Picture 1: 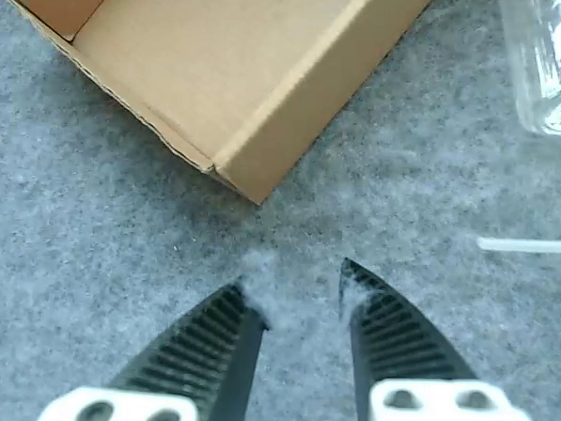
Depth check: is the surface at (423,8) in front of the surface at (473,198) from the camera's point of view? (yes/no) no
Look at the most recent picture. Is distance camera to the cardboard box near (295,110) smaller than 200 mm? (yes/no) yes
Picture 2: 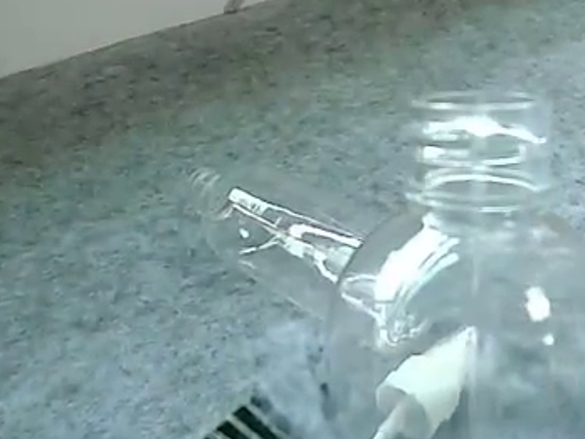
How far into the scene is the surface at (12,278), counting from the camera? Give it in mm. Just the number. 311
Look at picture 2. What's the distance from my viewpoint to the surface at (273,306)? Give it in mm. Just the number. 280
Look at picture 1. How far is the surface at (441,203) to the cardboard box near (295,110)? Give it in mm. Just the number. 61
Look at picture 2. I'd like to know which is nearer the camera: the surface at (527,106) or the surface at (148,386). surface at (148,386)
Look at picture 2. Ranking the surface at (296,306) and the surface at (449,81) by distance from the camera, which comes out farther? surface at (449,81)
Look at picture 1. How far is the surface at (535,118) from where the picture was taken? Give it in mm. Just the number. 150
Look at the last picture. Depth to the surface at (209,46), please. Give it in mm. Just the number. 443
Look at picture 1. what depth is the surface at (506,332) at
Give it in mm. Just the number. 135
